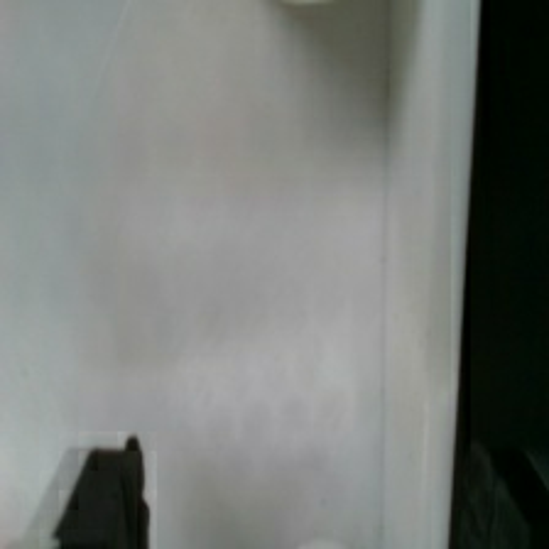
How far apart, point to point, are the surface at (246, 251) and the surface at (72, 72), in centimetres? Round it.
4
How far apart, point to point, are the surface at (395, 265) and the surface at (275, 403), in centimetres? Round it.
4
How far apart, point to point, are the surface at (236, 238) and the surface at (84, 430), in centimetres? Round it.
5
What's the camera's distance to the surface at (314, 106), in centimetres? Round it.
9
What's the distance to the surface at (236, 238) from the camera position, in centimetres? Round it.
9
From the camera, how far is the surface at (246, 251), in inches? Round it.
4
